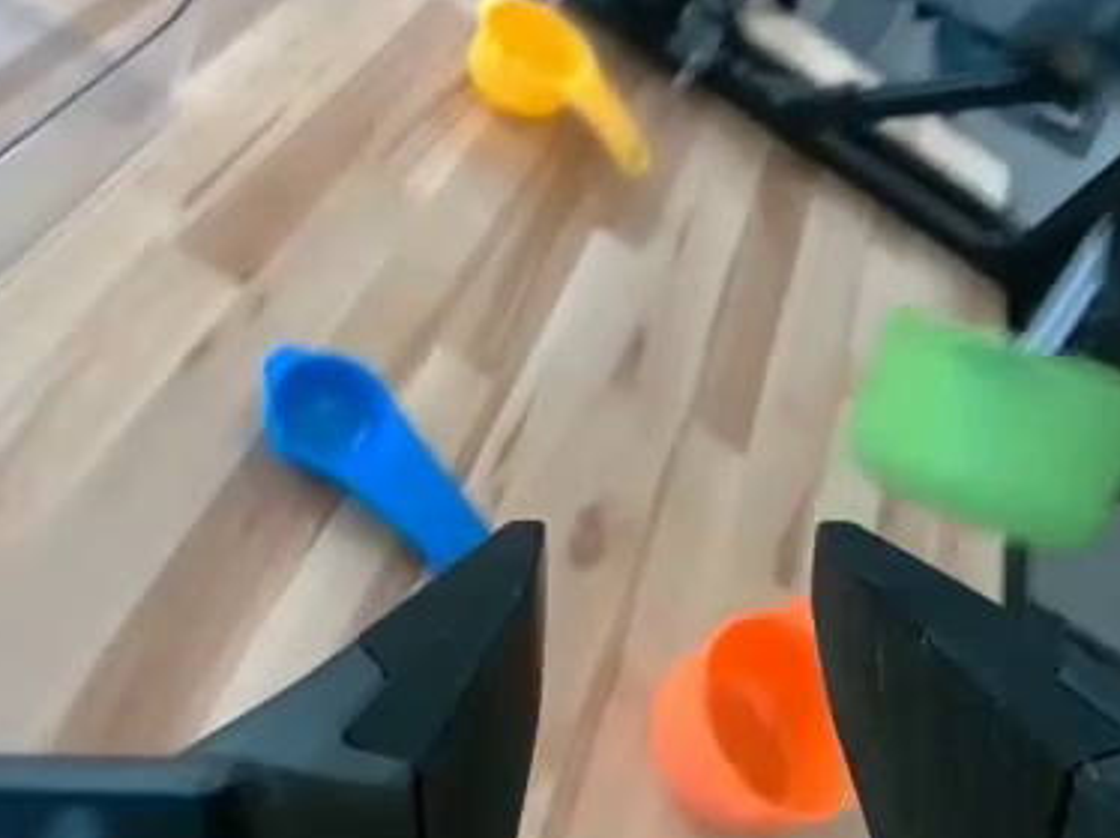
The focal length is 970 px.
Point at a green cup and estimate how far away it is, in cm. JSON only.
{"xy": [1001, 435], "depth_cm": 25.3}
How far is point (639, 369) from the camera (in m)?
0.538
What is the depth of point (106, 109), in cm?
46.4
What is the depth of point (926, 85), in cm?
68.6
